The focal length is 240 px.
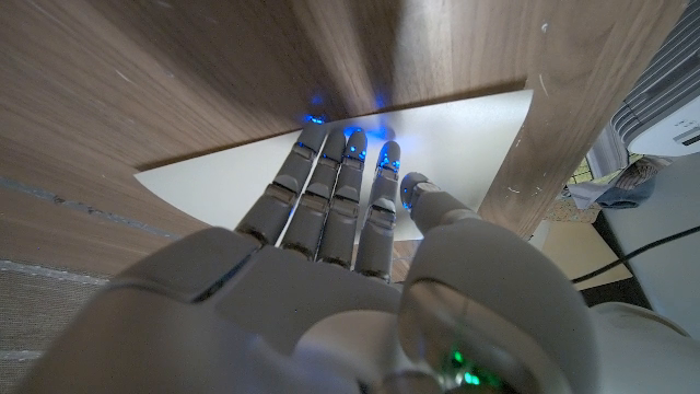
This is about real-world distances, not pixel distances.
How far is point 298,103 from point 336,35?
0.046 meters

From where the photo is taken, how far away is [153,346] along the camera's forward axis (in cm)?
4.5

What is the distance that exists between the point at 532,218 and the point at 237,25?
39.5 cm

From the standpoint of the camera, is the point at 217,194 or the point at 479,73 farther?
the point at 217,194

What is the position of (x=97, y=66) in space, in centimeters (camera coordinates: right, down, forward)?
(-13.2, -6.6, 12.6)

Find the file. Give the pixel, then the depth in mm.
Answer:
(459,137), 183 mm

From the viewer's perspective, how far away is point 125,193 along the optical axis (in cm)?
22.8

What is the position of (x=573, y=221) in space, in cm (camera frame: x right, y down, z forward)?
(160.9, 10.7, 179.4)

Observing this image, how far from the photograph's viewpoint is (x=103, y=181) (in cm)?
21.1

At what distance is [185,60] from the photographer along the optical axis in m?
0.126

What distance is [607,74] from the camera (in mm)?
152

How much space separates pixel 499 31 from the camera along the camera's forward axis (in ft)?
0.408

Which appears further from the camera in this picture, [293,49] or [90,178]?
[90,178]

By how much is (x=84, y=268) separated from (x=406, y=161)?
0.572 meters

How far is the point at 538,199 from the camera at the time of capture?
0.969 feet

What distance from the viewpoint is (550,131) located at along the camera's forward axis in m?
0.192

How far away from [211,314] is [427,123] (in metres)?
0.161

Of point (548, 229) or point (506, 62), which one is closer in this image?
point (506, 62)
